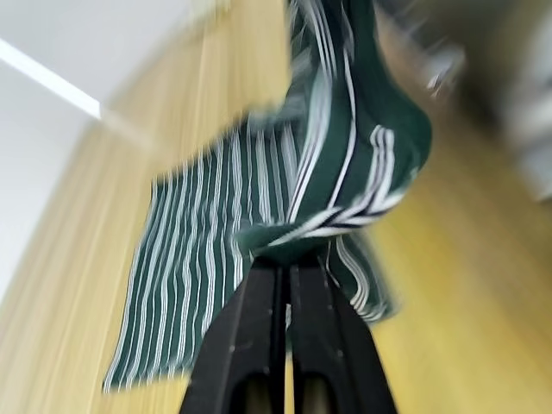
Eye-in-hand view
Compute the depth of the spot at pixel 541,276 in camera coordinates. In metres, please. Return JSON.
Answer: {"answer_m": 0.134}
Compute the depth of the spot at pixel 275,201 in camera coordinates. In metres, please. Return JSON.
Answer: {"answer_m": 0.248}
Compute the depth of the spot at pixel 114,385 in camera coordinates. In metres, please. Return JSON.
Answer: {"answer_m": 0.261}
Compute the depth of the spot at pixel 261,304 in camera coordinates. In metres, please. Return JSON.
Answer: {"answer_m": 0.066}
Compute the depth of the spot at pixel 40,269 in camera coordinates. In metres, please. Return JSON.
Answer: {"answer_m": 0.513}
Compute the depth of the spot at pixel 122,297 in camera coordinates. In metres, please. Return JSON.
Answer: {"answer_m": 0.321}
